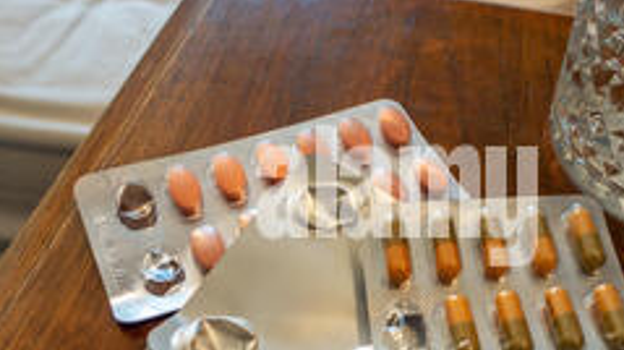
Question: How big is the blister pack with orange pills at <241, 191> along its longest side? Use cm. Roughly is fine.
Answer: 9

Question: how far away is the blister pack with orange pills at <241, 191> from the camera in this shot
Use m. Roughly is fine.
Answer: 0.26

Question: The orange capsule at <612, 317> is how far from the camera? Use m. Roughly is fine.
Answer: 0.24

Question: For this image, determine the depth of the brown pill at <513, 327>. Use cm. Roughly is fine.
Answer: 23

